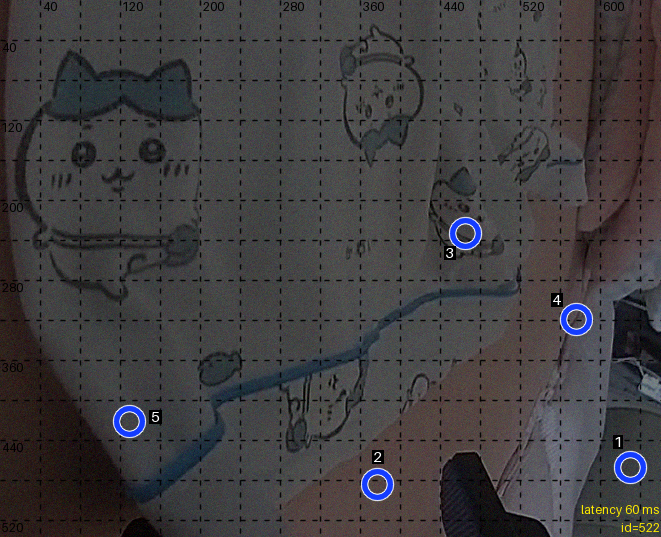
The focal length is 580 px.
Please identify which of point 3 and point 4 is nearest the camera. I'd say point 3.
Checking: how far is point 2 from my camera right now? Looks like 222 mm.
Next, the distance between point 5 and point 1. They're about 1410 mm apart.
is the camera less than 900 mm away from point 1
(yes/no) No.
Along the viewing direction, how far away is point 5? 77 mm, roughly.
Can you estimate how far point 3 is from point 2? ~106 mm
